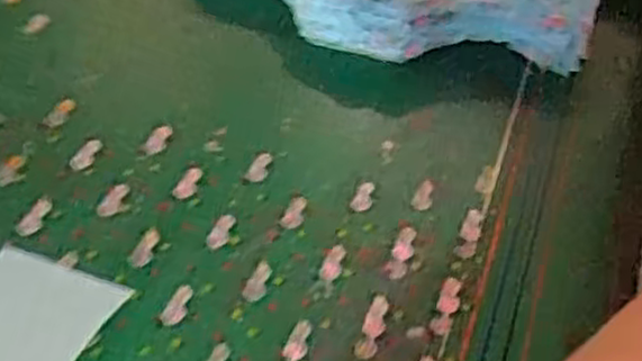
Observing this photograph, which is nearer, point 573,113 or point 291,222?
point 291,222

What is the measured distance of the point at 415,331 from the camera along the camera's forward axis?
64.8 centimetres

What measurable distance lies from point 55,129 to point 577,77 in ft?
1.728

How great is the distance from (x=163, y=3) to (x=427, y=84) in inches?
12.60

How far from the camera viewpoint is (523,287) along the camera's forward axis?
2.244ft

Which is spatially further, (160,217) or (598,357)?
(160,217)

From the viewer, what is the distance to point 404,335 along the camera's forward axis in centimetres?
64.6

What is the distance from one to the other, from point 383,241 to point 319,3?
10.75 inches

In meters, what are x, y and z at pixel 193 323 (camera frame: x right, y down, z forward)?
(-0.095, 0.109, 0.660)

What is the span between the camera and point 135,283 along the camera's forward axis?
68.8 cm

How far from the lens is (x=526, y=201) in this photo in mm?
737

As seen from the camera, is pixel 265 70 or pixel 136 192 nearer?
pixel 136 192

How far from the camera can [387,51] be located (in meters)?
0.849

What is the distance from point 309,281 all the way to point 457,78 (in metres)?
0.284

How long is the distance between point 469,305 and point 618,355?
0.873 ft

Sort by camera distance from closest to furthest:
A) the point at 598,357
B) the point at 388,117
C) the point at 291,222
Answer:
1. the point at 598,357
2. the point at 291,222
3. the point at 388,117

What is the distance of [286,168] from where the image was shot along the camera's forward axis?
76.0 cm

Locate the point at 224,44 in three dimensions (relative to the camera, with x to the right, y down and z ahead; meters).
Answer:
(-0.100, -0.147, 0.884)

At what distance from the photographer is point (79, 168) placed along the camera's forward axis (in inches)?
30.44

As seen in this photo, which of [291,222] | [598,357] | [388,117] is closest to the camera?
[598,357]

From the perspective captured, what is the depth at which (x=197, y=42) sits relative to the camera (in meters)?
0.888

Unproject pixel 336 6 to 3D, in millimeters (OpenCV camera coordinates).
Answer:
(17, -178, 823)

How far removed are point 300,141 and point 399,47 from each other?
159 mm
